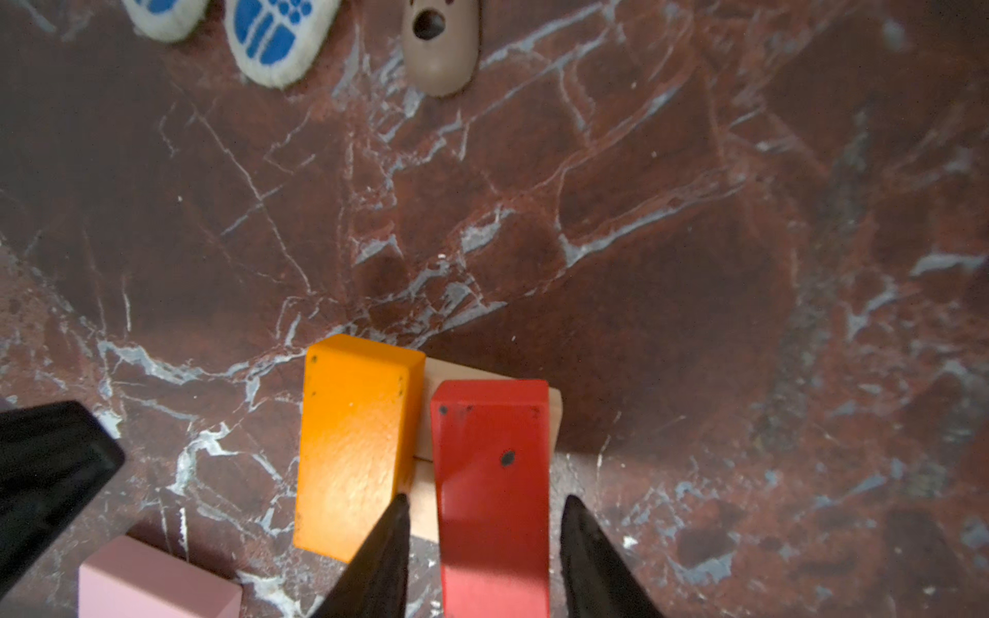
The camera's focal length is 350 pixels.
Of the orange block at column 353, row 444 and the red block at column 492, row 482, the one with less distance to the fingertips is the red block.
